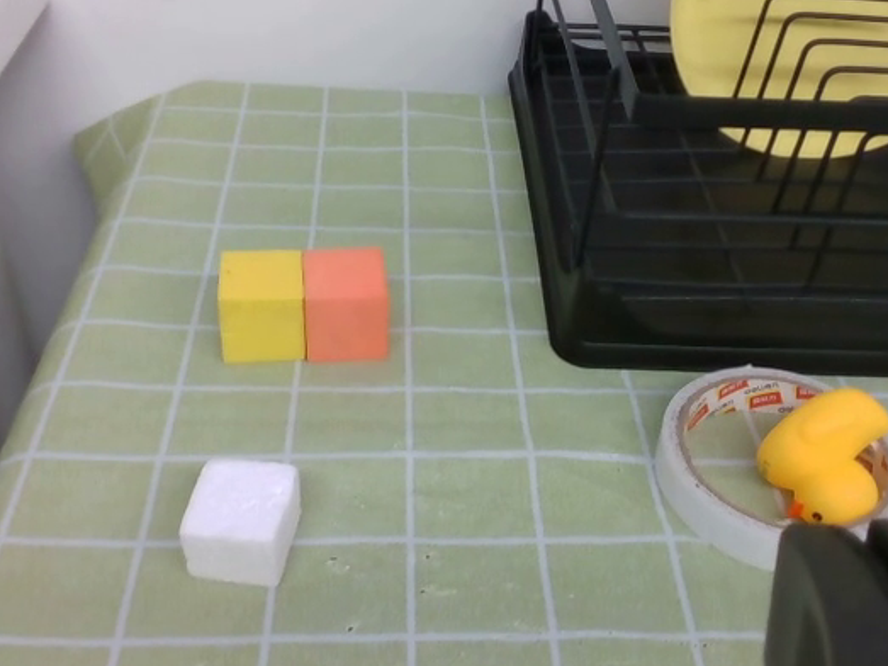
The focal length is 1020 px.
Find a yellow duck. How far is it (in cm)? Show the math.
Location: (822, 452)
Endpoints: (759, 447), (868, 459)
Apparent span = sqrt((868 - 759)**2 + (459 - 447)**2) = 110 px
Actual span ~ 4.3 cm
Distance from the camera = focal length * actual span / apparent span = 1020 * 4.3 / 110 = 39.9 cm
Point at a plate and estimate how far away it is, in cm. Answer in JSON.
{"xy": [819, 4], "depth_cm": 58.5}
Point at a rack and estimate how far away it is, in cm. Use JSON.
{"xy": [734, 327], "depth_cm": 47.6}
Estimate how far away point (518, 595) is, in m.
0.380
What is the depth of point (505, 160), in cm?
63.0
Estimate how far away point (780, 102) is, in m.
0.394
